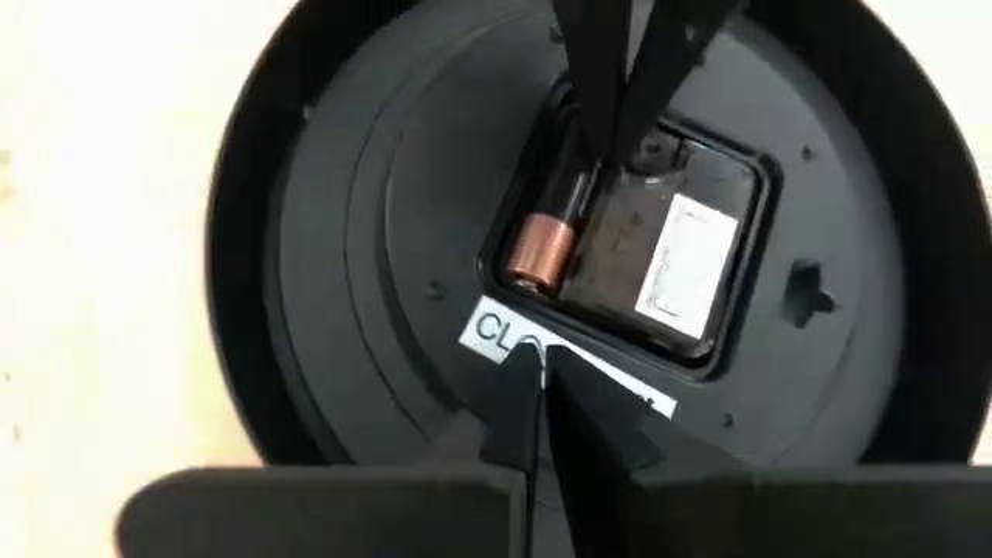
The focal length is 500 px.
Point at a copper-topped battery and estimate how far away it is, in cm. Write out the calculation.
Location: (546, 241)
Endpoints: (528, 285), (579, 155)
Apparent size = sqrt((579 - 528)**2 + (285 - 155)**2) = 140 px
Actual size ~ 4.3 cm
Distance = focal length * actual size / apparent size = 500 * 4.3 / 140 = 15.4 cm
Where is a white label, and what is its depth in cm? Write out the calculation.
Location: (679, 285)
Endpoints: (654, 254), (720, 278)
Apparent size = sqrt((720 - 654)**2 + (278 - 254)**2) = 70 px
Actual size ~ 2.3 cm
Distance = focal length * actual size / apparent size = 500 * 2.3 / 70 = 16.4 cm
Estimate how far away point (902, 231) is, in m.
0.184
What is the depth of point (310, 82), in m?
0.164
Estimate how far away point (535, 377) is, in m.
0.088
